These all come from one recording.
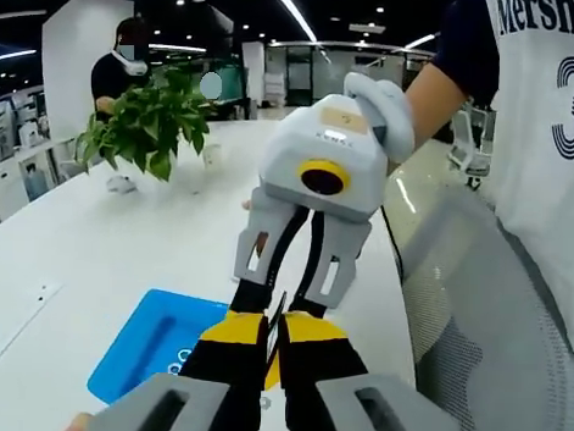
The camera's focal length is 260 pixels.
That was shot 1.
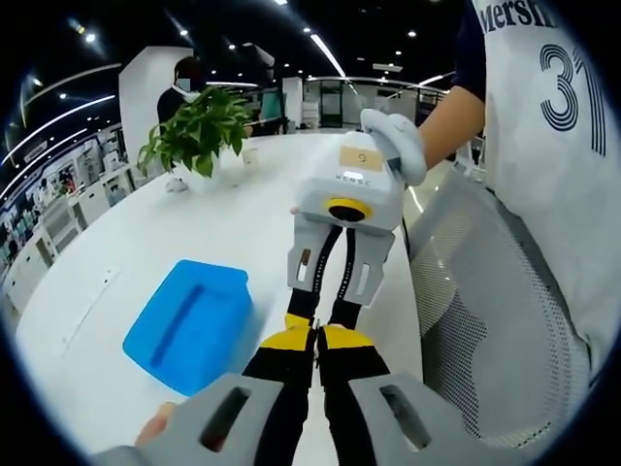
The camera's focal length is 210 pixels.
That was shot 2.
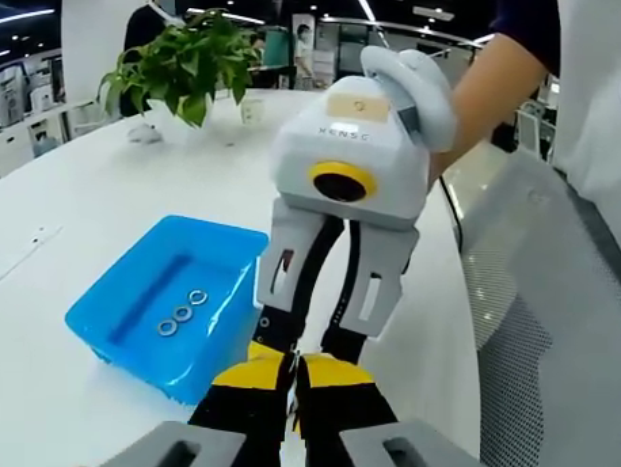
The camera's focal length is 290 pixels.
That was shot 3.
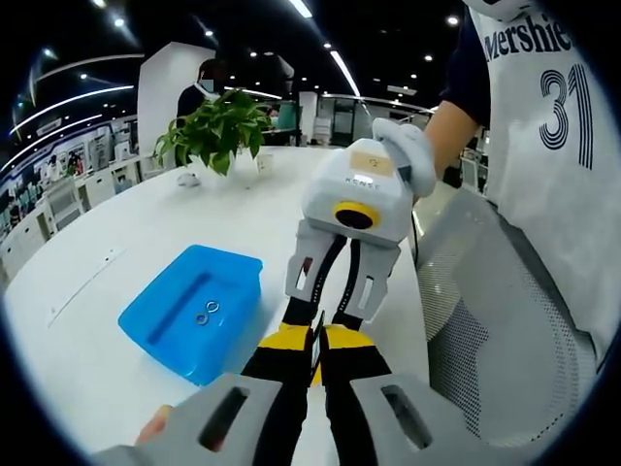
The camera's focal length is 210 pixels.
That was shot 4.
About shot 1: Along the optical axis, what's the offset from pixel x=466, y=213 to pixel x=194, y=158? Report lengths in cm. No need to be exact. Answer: ~65 cm
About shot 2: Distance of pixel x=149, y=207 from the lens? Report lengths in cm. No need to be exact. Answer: ~55 cm
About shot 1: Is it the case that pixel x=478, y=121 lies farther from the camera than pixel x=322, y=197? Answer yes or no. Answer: yes
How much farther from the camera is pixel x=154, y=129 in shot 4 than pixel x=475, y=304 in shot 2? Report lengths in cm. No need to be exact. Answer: 196 cm
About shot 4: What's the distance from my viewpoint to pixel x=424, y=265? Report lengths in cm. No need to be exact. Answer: ~35 cm
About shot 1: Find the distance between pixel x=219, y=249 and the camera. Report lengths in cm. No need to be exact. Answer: ~46 cm
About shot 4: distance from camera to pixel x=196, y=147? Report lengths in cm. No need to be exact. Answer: ~49 cm
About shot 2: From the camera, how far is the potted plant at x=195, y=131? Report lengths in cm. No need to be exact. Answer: ~43 cm
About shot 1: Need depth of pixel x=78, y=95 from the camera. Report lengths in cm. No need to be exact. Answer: ~215 cm
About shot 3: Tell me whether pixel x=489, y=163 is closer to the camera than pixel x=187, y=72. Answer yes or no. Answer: no
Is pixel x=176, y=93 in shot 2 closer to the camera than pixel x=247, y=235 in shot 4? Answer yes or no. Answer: no
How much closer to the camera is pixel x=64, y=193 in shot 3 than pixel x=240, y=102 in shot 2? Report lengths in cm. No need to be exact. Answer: 17 cm
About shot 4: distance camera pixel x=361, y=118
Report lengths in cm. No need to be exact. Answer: ~549 cm
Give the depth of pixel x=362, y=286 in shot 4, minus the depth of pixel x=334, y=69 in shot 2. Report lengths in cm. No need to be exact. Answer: -427 cm
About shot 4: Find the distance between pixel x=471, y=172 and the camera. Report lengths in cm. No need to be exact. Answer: ~167 cm
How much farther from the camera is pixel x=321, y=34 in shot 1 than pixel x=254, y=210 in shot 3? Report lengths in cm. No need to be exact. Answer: 465 cm
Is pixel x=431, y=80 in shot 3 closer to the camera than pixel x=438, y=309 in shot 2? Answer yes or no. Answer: yes
